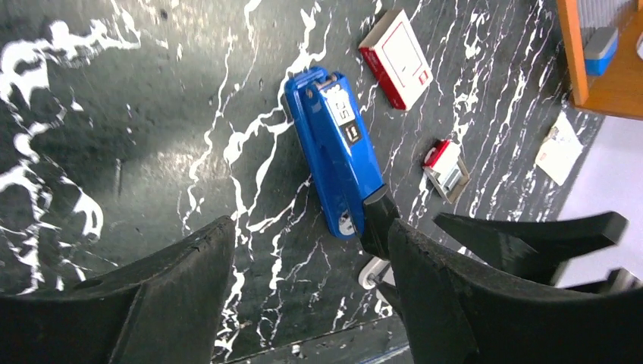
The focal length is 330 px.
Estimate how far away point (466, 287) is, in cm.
7.3
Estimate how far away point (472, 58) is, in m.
0.326
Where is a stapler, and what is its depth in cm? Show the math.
Position in the image: (358, 205)
Opposite edges: (306, 71), (377, 256)
Size in the image = √((377 − 306)² + (256 − 71)²) = 198 px
Physical size ≈ 14.5 cm
Distance = focal length × physical size / size in the image = 330 × 14.5 / 198 = 24.2 cm
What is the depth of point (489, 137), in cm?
40.1
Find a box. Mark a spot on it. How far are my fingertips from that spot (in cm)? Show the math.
Where the fingertips would meet: pixel (310, 224), depth ≈ 14.9 cm
Box: pixel (389, 47), depth ≈ 23.7 cm
Forward = object depth − fingertip depth = 23.7 − 14.9 = 8.8 cm
Right of the fingertips ≈ 5.6 cm
Down from the fingertips ≈ -11.8 cm
Distance = √(forward² + right² + down²) = √(8.8² + 5.6² + (-11.8)²) = 15.7 cm
